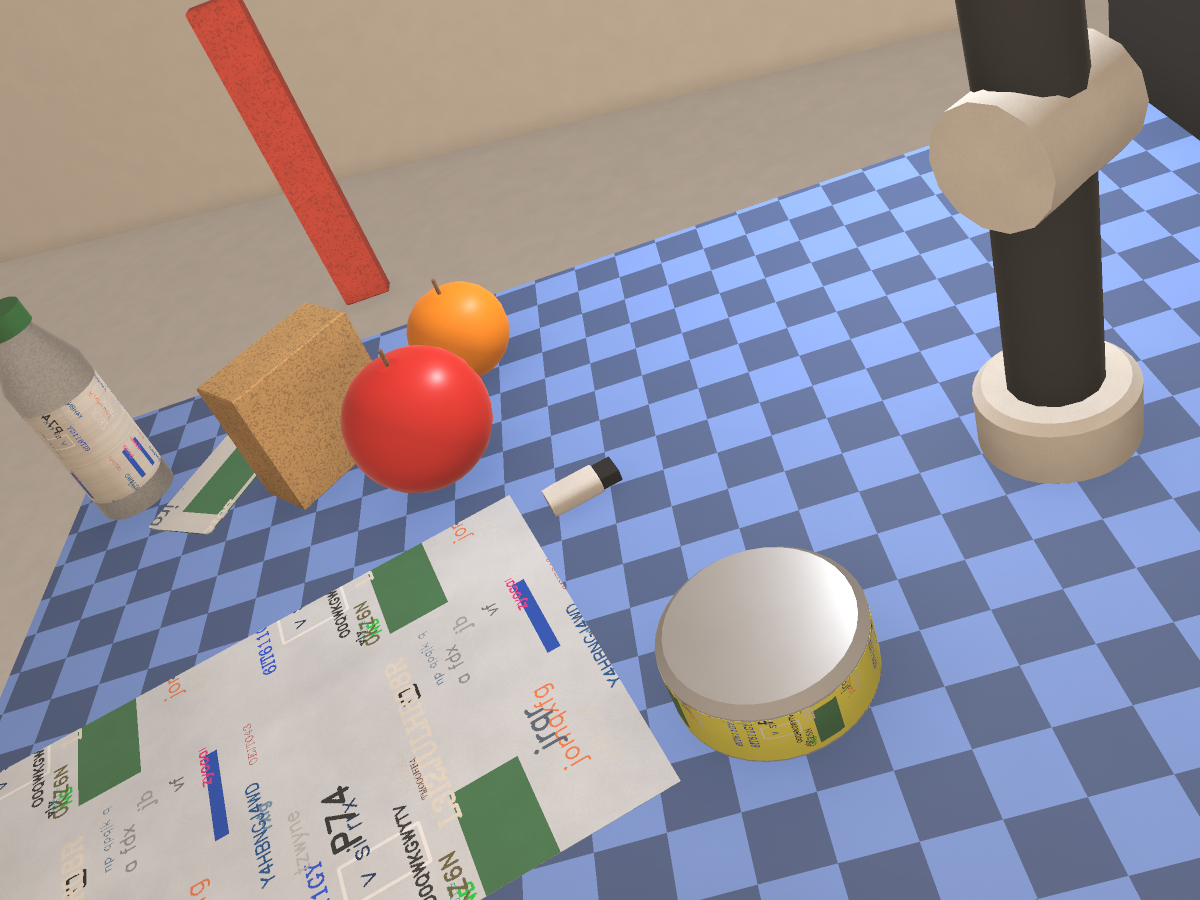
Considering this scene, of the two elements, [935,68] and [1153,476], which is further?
[935,68]

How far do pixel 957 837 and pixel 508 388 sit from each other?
381 millimetres

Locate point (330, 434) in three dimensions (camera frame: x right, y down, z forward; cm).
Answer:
(-15.7, -0.9, 63.6)

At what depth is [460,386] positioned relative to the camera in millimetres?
574

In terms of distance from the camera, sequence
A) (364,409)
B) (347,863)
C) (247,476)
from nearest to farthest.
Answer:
(347,863) → (364,409) → (247,476)

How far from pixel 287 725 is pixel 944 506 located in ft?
1.04

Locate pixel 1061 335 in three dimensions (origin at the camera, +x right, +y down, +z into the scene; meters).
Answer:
(0.183, -0.045, 0.434)

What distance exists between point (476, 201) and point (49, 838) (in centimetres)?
265.0

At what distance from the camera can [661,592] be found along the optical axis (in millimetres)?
499

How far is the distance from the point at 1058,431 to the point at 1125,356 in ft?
0.17

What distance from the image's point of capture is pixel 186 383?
9.016 ft

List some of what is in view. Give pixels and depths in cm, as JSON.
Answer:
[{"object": "card", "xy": [207, 493], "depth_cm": 68.2}, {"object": "can", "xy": [769, 653], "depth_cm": 41.0}]

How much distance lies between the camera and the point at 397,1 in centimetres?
304.3

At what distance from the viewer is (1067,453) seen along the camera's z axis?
17.92 inches

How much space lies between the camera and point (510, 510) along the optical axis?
0.58m

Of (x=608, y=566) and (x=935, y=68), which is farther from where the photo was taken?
(x=935, y=68)

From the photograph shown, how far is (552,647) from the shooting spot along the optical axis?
0.49 metres

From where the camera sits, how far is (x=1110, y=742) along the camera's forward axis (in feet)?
1.25
